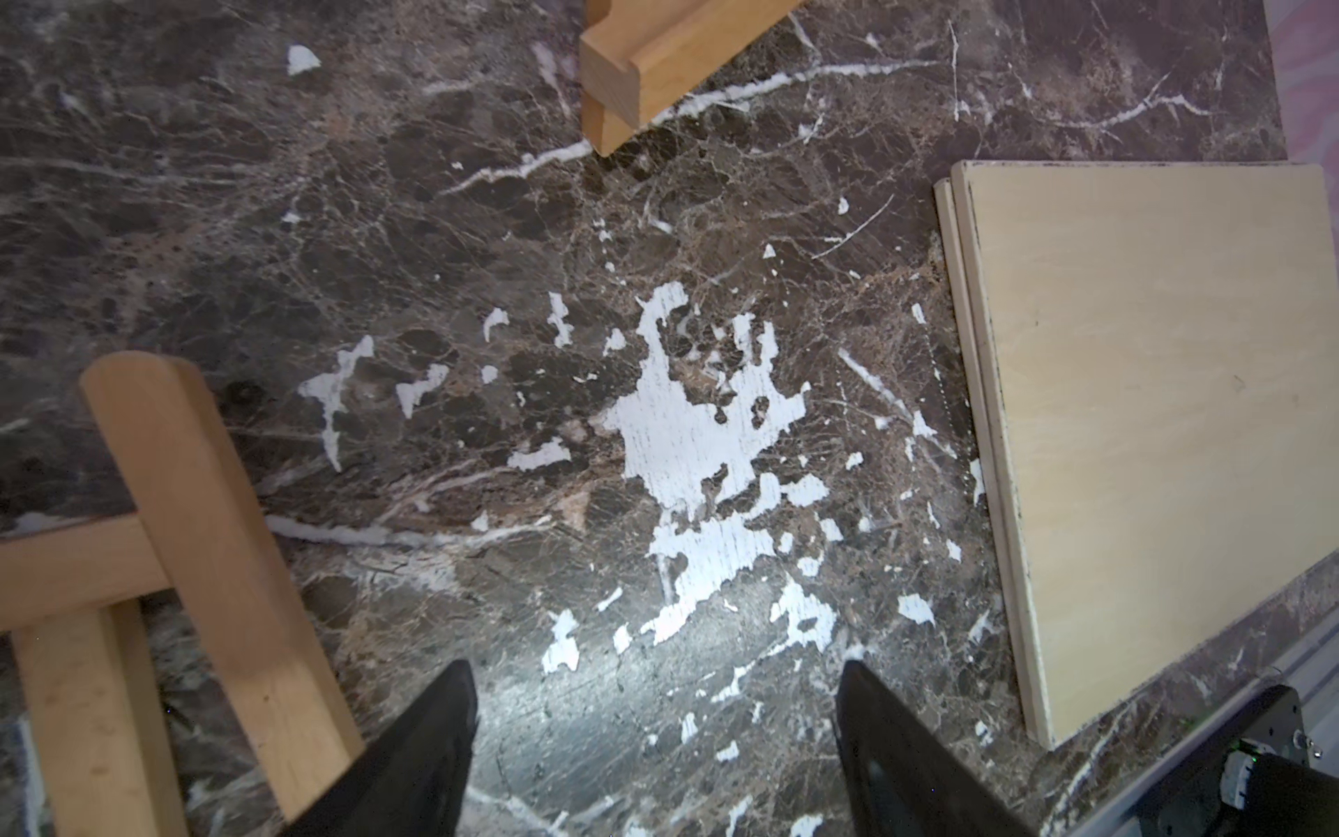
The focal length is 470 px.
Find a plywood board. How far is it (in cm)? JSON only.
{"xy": [1146, 405], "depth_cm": 30.3}
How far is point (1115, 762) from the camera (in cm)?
29.6
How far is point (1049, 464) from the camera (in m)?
0.269
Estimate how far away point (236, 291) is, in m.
0.151
